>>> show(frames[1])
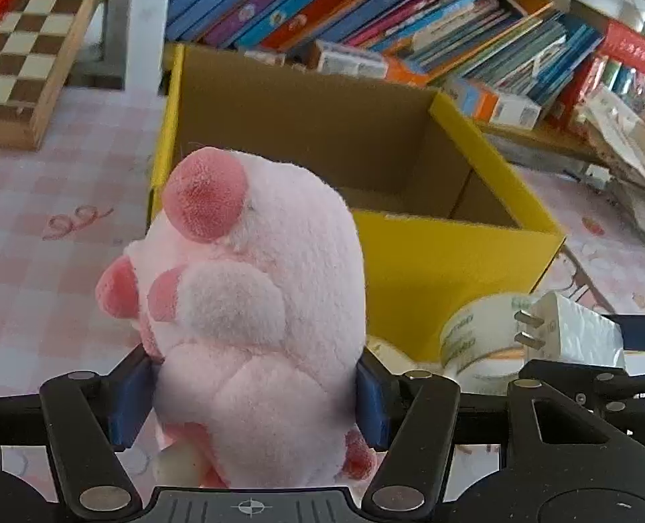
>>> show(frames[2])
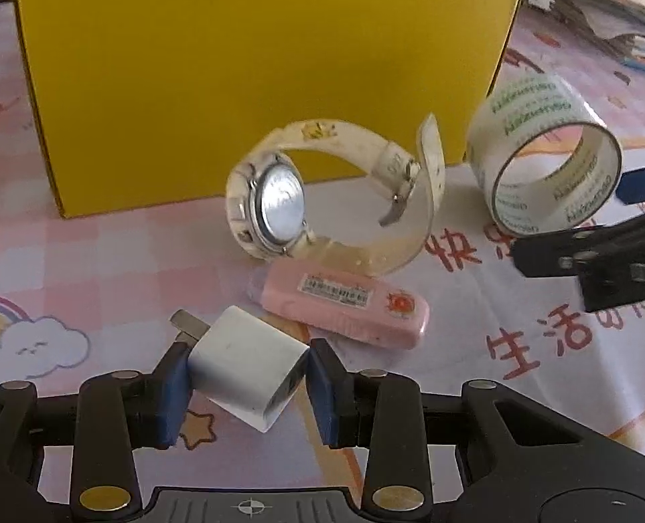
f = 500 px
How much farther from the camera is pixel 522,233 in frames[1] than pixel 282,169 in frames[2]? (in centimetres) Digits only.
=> 5.5
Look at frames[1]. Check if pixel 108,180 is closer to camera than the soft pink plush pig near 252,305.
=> no
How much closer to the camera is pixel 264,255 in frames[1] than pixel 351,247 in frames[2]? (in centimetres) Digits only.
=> 11.9
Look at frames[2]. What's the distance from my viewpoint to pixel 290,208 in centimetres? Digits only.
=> 21.8
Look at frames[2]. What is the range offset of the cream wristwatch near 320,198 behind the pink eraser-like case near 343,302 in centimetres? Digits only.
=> 6.5
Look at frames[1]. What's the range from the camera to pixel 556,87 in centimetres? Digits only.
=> 69.1
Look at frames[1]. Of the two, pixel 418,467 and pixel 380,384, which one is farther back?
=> pixel 380,384
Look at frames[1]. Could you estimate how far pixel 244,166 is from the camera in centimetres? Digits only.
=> 11.2
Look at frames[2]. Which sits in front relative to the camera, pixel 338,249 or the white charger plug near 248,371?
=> white charger plug near 248,371
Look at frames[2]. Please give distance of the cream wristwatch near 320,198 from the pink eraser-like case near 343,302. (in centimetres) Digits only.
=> 8.2
